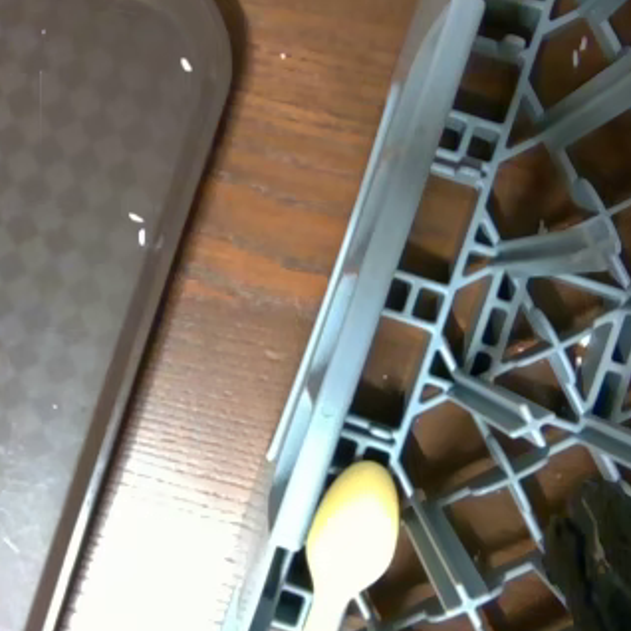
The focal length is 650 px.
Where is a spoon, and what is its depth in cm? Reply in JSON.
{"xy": [354, 528], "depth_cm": 24.2}
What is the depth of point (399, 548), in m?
0.268
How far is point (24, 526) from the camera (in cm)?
28.2
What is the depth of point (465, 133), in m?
0.250
